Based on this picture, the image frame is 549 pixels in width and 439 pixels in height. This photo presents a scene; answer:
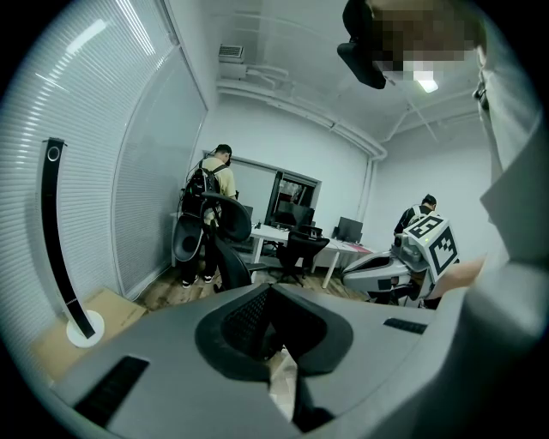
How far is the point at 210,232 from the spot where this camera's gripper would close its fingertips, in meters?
0.427

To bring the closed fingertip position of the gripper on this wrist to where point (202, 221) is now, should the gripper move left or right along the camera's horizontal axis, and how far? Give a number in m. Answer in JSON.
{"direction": "left", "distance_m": 0.268}

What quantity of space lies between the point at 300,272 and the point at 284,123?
2479 millimetres

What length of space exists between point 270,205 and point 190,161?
152.5 cm

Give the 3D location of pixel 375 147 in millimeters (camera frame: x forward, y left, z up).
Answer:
(2089, -2183, 1535)

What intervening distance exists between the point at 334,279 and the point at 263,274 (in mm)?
1429

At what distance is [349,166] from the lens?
2343mm

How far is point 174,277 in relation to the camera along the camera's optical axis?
1.332 m

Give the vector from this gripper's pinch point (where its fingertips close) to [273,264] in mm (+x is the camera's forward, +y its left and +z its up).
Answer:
(2235, -17, -774)

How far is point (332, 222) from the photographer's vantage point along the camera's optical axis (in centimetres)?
244.8

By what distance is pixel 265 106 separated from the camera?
1868 mm

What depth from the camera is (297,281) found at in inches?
77.08

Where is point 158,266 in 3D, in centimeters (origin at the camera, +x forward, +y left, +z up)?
(127.7, 143.9, -58.3)

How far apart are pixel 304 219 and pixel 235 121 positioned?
2.055 meters

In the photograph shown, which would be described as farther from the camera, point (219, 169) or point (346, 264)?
point (346, 264)

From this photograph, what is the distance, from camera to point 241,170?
2.149 metres

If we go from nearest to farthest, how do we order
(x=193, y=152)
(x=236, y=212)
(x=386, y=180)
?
(x=236, y=212), (x=193, y=152), (x=386, y=180)

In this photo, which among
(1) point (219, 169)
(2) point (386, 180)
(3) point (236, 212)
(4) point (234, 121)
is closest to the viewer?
(3) point (236, 212)

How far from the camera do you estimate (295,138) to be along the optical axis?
206.8cm

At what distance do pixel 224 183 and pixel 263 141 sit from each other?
1269 mm

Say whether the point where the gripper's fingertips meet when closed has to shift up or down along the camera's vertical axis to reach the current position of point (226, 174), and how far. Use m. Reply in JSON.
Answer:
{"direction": "up", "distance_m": 0.527}

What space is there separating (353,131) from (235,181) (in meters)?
2.367

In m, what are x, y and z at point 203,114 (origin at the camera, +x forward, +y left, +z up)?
(1.480, 1.018, 1.590)

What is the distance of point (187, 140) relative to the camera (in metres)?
1.357

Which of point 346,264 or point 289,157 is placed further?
point 346,264

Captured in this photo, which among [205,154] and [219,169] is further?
[205,154]

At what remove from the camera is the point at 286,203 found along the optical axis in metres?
2.030
